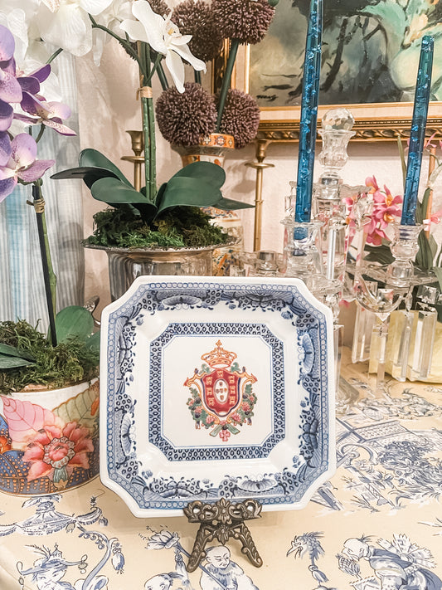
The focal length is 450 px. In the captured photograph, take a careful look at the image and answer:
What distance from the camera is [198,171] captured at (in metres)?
0.63

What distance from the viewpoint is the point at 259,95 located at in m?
0.96

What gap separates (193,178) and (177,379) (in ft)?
0.89

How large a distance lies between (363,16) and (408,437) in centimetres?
76

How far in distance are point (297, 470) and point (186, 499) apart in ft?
0.38

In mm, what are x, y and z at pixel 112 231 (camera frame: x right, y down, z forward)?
(-142, -83, 591)

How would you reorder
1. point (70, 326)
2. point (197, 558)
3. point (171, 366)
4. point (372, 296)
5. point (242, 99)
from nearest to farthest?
point (197, 558), point (171, 366), point (70, 326), point (372, 296), point (242, 99)

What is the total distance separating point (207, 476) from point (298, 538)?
10 centimetres

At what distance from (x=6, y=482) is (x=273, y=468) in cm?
29

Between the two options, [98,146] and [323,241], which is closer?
[323,241]

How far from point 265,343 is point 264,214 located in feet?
2.00

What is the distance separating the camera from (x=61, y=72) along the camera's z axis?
680mm

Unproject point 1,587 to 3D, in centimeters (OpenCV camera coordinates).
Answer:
(-20, 26, 40)

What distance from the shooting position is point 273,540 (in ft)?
1.42

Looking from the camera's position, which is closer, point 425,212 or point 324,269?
point 324,269

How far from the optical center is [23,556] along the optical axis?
15.9 inches

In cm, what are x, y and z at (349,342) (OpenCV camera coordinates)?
(29, 11, 102)

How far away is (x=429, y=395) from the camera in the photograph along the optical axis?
78 centimetres

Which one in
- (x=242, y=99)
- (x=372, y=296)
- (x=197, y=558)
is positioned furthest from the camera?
(x=242, y=99)

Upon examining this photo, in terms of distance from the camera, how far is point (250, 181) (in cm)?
104

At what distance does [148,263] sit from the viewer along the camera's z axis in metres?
0.58

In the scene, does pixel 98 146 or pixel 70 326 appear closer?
pixel 70 326

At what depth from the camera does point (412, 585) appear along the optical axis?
38 cm
